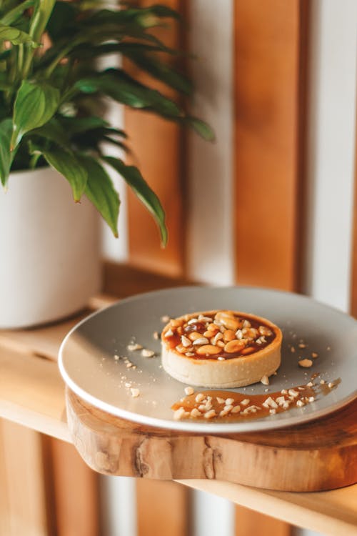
Query: I want the one farther from the camera, the green leaf located at (x=129, y=93) or the tart crust.
Result: the green leaf
Query: I want the one farther from the camera, the point at (x=270, y=45) or the tart located at (x=220, y=349).
Result: the point at (x=270, y=45)
Query: I want the one farther from the camera, the point at (x=193, y=424) or the point at (x=8, y=249).
Result: the point at (x=8, y=249)
Query: what's the real distance the tart located at (x=220, y=349) to the green leaf located at (x=129, y=93)
I need it in centimeters. Spell it out.
Result: twenty-two centimetres
Query: How far is the point at (x=120, y=339) from where the picture was taken in centimeters? Spell it out.
Result: eighty-one centimetres
